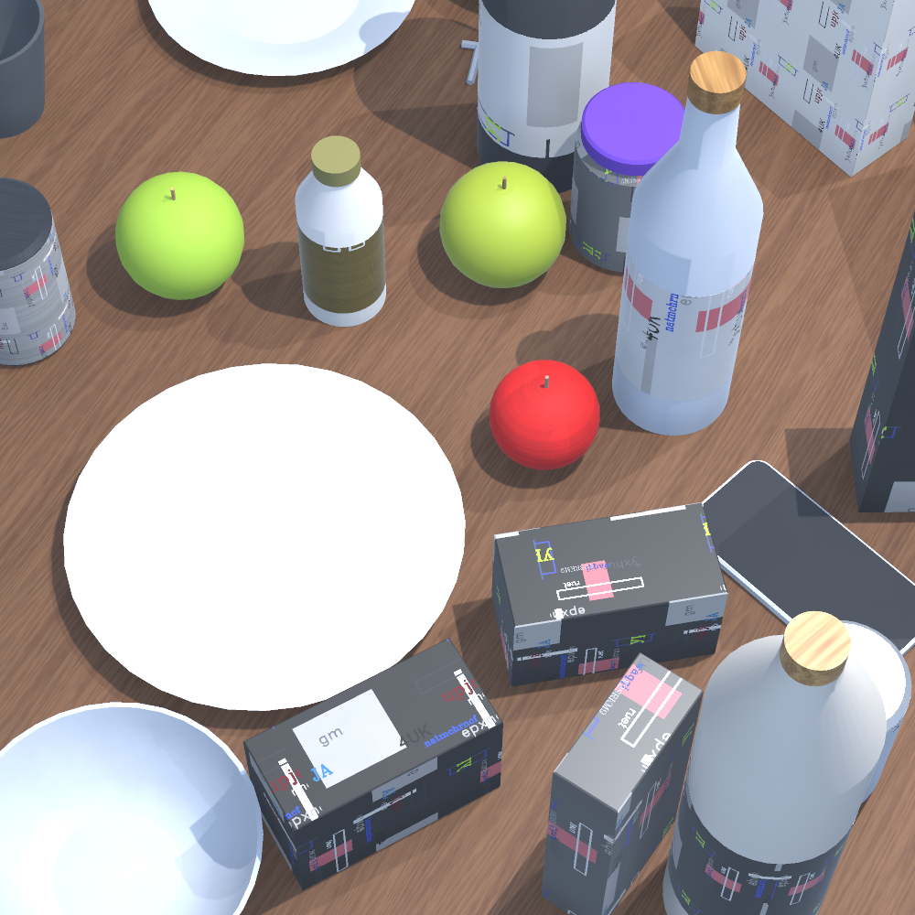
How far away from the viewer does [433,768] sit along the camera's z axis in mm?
1215

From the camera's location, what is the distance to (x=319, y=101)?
5.144ft

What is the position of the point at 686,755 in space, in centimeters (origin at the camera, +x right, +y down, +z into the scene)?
(12.3, 16.0, 119.3)

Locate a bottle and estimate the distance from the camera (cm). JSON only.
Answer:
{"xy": [775, 774], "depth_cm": 103.0}

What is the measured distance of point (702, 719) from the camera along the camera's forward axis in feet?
3.475

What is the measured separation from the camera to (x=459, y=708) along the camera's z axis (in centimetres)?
122.0

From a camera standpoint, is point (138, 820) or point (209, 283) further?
point (209, 283)

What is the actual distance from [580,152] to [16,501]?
0.421 m

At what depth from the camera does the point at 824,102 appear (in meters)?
1.507

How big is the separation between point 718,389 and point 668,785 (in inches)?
11.88

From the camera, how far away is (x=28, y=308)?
139.7cm

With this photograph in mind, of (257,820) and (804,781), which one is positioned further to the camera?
(257,820)

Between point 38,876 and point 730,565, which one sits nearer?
point 38,876

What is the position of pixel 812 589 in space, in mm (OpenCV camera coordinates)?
(216, 81, 1351)

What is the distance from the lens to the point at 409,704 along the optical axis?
122.1 centimetres

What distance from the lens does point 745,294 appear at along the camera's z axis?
4.338 ft

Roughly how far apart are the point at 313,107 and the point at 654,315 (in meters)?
0.367

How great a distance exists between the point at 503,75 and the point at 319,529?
0.319 m
